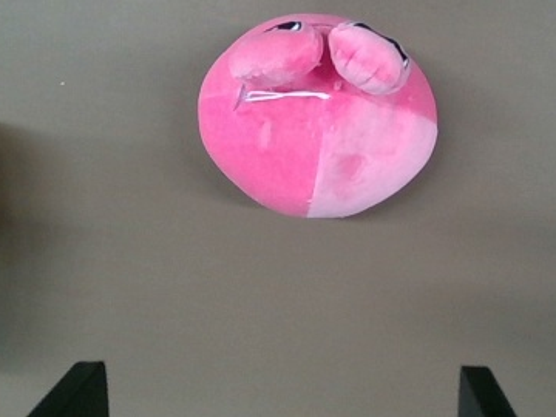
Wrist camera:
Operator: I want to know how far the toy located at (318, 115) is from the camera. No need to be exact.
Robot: about 402 millimeters
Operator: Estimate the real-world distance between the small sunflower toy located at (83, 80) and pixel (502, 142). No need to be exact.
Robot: can't see any small sunflower toy
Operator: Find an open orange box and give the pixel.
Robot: no open orange box visible
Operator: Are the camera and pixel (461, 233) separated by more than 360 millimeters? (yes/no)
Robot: yes
